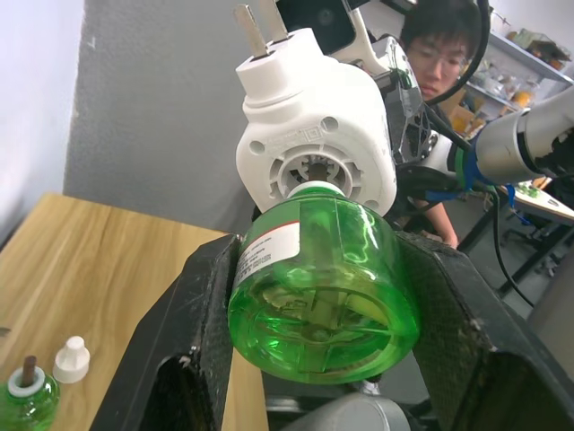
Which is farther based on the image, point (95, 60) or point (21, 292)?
point (95, 60)

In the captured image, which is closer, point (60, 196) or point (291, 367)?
point (291, 367)

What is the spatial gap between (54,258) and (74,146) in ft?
1.041

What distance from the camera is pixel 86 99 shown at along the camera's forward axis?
0.590 metres

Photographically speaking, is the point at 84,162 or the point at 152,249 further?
the point at 84,162

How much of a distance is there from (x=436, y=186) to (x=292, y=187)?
0.812 feet

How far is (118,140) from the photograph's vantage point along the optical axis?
2.137 ft

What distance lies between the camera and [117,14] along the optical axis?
1.773 feet

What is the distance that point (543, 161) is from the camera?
27.8 cm

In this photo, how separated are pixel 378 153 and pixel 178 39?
57.4cm

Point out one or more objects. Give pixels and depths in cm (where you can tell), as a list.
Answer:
- white cap (72,358): 27.7 cm
- person (444,49)
- bottle (318,277): 6.9 cm

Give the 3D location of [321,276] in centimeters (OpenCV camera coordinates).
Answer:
(0.7, 1.2, 6.9)

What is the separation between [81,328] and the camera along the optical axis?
1.086 ft

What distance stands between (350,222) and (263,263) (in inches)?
0.88

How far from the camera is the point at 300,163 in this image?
120 mm

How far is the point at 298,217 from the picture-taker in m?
0.083

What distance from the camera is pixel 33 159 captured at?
470 mm

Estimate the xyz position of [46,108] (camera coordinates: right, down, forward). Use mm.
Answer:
(-327, -147, 477)
